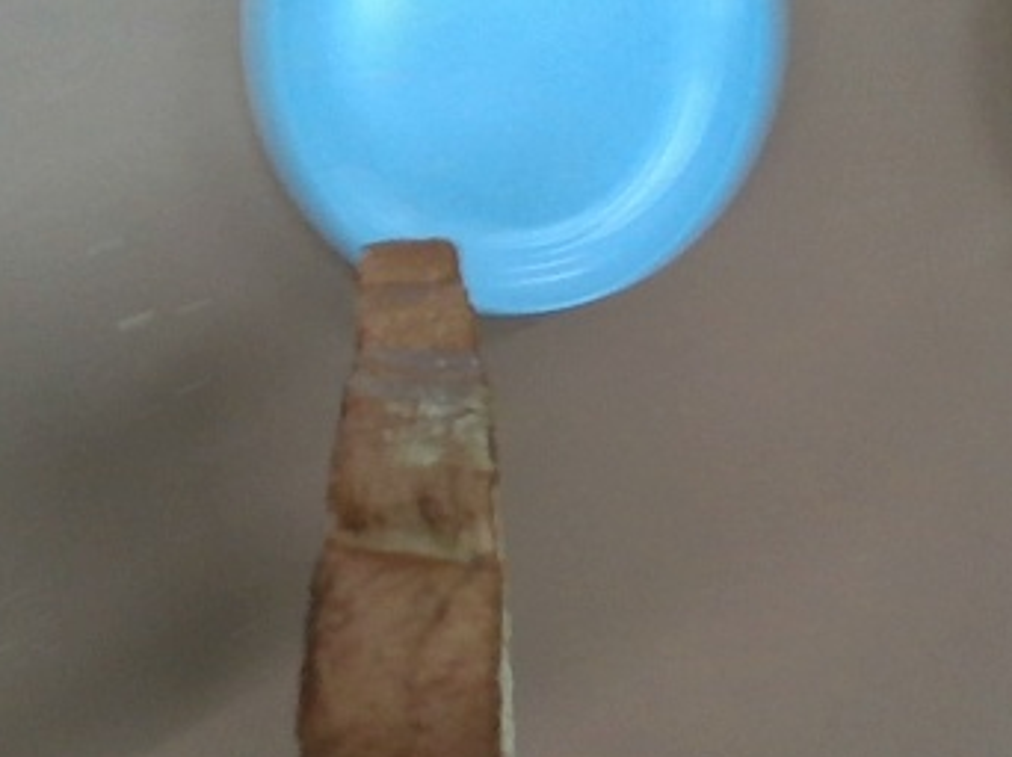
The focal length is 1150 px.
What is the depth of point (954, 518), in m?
0.592
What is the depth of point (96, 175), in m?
0.418
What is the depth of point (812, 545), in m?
0.573
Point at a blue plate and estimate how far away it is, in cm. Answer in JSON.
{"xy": [516, 4], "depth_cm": 42.9}
